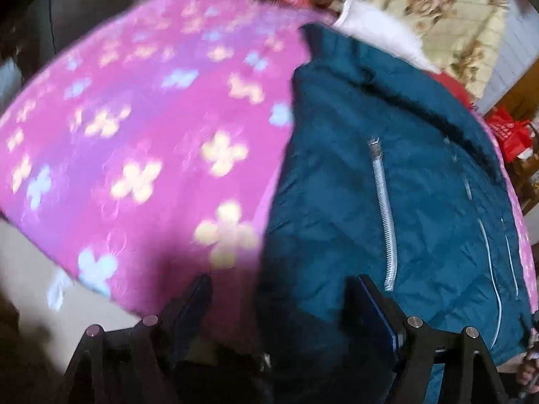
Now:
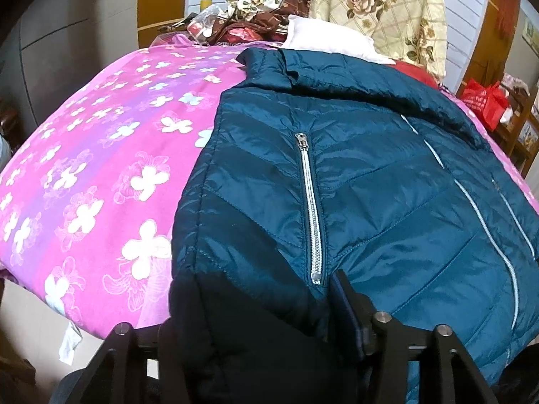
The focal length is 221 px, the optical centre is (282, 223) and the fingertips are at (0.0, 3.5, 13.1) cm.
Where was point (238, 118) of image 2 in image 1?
[326, 109]
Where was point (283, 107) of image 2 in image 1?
[358, 105]
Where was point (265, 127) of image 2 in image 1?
[346, 125]
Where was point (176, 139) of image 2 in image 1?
[249, 108]
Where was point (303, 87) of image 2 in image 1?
[375, 88]
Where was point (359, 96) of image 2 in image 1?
[419, 111]
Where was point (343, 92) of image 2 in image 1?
[408, 104]
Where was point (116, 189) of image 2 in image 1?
[182, 155]
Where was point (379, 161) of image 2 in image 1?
[432, 188]
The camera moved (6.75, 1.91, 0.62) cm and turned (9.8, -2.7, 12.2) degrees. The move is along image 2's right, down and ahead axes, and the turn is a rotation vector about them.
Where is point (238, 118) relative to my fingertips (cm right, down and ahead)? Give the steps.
In image 1: (326, 109)
Lens distortion: too large to triangulate
Estimated depth ≈ 18.9 cm
Right of the camera ≈ -4.2 cm
Down from the camera ≈ -10.0 cm
Offset = (right, down, depth) - fingertips = (-4.2, -10.0, 18.9) - (0.0, 3.5, 13.1) = (-4.2, -13.5, 5.8) cm
Between the fingers? no
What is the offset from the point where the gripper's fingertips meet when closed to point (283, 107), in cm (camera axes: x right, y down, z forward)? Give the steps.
In image 1: (358, 105)
Lens distortion: too large to triangulate
Estimated depth ≈ 21.8 cm
Right of the camera ≈ 0.0 cm
Down from the camera ≈ -12.8 cm
Offset = (right, down, depth) - fingertips = (0.0, -12.8, 21.8) - (0.0, 3.5, 13.1) = (0.0, -16.3, 8.7) cm
Between the fingers? no
